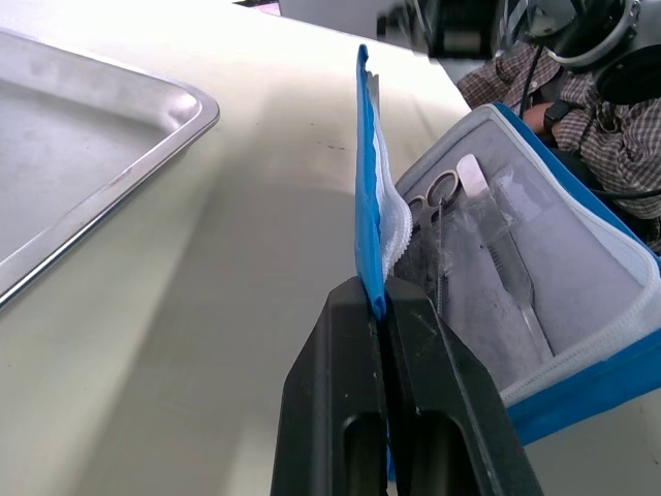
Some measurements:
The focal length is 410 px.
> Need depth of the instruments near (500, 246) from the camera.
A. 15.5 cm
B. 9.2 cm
A.
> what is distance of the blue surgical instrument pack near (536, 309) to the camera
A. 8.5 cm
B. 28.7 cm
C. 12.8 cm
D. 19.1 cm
C.
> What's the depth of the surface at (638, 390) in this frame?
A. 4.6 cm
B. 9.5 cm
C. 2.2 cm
B.
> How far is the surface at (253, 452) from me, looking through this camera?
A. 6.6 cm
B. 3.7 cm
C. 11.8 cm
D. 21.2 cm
C.
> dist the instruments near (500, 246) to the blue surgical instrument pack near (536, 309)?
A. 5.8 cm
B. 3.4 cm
B.
